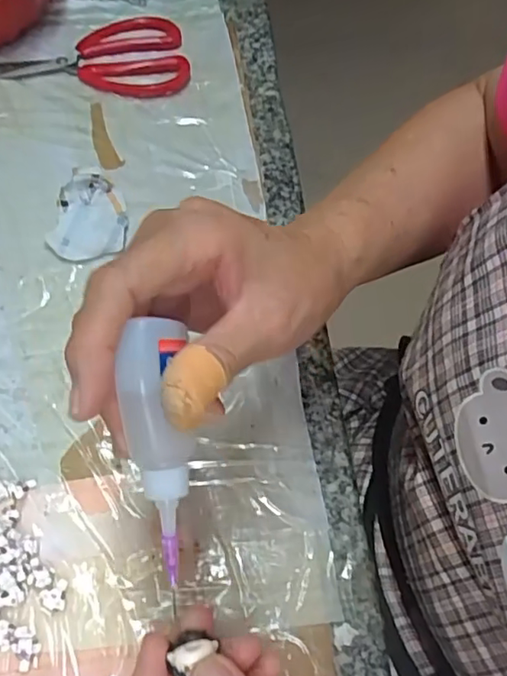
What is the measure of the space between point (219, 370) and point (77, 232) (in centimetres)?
22.0

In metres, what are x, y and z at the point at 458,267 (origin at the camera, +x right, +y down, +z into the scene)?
(0.093, -0.031, 0.267)

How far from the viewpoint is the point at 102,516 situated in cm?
28.7

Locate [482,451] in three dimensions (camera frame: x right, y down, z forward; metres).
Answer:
(0.091, 0.046, 0.226)

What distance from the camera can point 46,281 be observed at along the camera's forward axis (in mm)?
364

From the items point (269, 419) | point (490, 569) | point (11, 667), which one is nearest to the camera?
point (490, 569)

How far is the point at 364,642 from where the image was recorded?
0.271 m

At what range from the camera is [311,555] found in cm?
28.7

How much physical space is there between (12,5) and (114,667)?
0.481m

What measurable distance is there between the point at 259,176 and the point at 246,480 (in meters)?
0.232

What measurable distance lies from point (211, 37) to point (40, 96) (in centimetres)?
16.3

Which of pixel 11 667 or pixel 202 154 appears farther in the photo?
pixel 202 154

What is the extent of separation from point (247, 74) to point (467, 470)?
1.301ft

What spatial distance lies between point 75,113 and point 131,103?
0.045 metres

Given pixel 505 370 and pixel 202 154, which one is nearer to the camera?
pixel 505 370

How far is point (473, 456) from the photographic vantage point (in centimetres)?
22.9

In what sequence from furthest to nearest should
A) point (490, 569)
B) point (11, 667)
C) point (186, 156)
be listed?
point (186, 156), point (11, 667), point (490, 569)

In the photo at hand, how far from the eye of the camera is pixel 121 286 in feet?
0.589

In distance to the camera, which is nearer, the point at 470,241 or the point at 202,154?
the point at 470,241

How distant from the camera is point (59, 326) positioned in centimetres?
34.8

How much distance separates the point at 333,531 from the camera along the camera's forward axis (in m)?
0.297

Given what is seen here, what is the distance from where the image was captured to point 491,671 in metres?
0.246

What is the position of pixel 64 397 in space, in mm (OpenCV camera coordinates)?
(-110, 36, 324)
